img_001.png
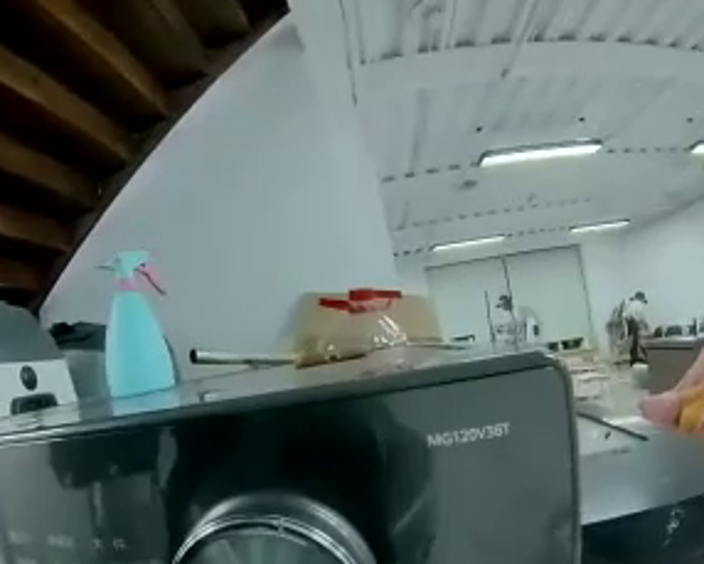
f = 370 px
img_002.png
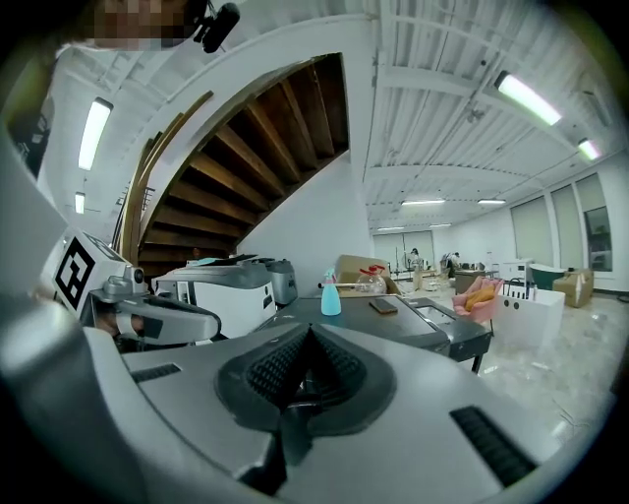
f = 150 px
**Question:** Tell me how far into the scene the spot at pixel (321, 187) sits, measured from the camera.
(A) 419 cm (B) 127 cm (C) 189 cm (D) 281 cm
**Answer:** (C) 189 cm

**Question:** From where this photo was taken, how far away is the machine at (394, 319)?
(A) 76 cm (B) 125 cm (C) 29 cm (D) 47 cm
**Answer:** (D) 47 cm

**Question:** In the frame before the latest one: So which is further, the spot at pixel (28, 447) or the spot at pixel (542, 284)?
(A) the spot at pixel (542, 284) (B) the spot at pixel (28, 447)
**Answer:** (A) the spot at pixel (542, 284)

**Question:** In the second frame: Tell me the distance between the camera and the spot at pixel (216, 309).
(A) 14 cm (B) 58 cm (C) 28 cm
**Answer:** (B) 58 cm

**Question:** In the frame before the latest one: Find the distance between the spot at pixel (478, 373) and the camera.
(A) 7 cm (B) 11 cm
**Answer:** (B) 11 cm

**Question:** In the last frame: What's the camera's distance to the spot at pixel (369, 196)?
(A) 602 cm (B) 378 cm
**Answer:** (B) 378 cm

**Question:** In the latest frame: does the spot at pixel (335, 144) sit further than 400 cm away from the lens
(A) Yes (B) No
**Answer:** (B) No

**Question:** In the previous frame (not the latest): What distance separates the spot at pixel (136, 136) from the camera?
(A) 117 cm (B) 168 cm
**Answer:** (B) 168 cm

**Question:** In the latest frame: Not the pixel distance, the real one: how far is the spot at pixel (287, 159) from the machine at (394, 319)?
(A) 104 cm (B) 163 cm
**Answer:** (B) 163 cm

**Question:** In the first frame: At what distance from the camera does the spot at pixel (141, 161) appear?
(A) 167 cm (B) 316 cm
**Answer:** (A) 167 cm

